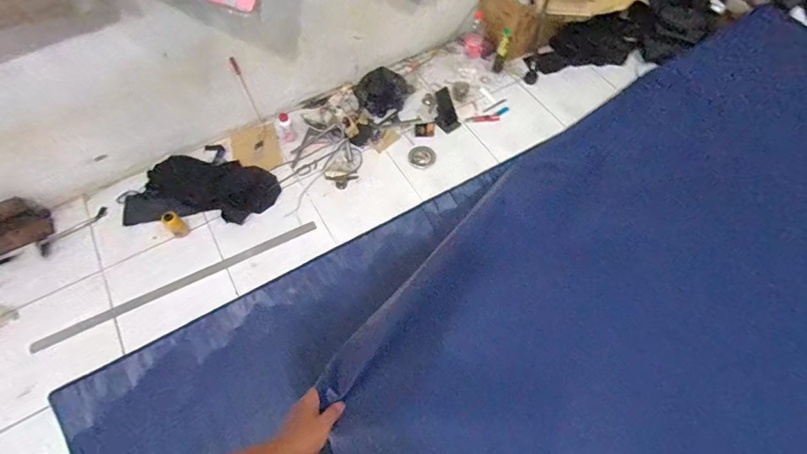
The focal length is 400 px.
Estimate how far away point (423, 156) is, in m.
1.790
